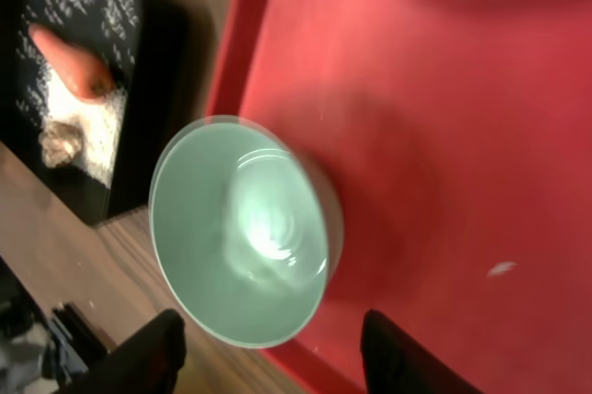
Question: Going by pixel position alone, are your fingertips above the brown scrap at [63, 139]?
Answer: No.

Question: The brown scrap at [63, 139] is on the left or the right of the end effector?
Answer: Left, as far as I can tell.

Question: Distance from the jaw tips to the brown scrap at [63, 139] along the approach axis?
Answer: Around 241 millimetres to go.

